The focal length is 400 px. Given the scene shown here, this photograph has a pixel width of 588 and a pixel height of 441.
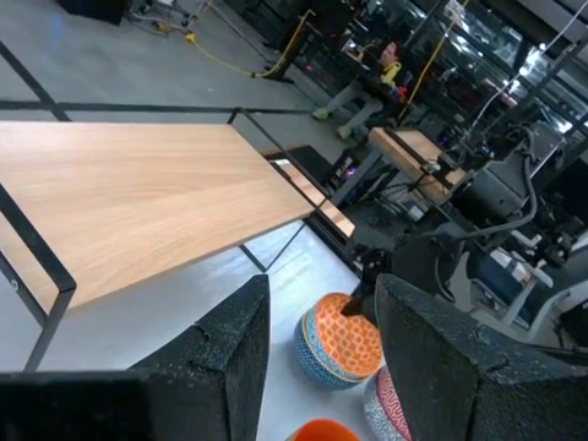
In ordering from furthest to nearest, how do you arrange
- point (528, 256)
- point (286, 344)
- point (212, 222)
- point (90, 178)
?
point (528, 256) → point (286, 344) → point (212, 222) → point (90, 178)

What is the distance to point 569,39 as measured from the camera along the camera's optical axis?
3.57 m

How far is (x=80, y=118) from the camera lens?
2.03 meters

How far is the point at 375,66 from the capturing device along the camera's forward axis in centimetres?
395.1

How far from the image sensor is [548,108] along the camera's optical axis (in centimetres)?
371.4

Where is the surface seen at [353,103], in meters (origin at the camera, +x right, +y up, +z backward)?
(0.659, 1.302, -4.438)

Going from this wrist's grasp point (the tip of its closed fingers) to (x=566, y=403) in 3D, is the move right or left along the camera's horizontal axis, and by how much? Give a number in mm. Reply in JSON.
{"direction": "right", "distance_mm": 22}

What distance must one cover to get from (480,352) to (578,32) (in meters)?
4.59

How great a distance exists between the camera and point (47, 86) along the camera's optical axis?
206.6 centimetres

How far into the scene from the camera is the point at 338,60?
4.46 meters

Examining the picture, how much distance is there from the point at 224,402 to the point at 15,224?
250mm

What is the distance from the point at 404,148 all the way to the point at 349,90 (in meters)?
2.48

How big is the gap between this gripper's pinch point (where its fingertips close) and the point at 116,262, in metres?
0.24

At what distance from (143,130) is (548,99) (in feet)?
13.92

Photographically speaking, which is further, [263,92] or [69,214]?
[263,92]

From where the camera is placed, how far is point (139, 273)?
31.1 cm

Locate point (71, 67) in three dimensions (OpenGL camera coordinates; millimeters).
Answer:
(-1327, 909, -2333)

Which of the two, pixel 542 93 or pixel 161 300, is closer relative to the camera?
pixel 161 300

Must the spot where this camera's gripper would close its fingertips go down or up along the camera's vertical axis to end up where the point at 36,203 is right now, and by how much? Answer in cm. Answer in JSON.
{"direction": "up", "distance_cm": 3.3}

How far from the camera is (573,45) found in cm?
355.2

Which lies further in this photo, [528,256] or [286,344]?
[528,256]

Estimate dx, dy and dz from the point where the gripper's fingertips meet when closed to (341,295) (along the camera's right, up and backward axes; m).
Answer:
(0.060, -0.089, -0.468)

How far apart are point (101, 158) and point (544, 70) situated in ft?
14.27

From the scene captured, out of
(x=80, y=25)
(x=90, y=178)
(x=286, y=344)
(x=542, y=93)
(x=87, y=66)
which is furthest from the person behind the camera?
(x=542, y=93)

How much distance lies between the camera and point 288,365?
0.55m

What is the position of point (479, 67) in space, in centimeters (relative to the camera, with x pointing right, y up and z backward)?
(180.1, 148.2, -386.8)

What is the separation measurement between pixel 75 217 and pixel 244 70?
164.20 inches
